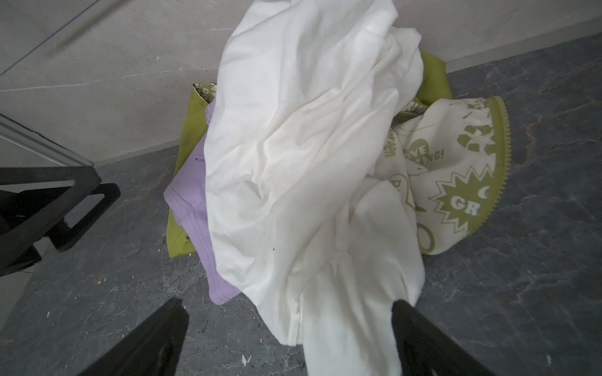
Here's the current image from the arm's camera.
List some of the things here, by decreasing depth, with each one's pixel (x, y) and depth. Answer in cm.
- purple cloth: [185, 195]; 28.2 cm
- white cloth: [309, 93]; 18.6 cm

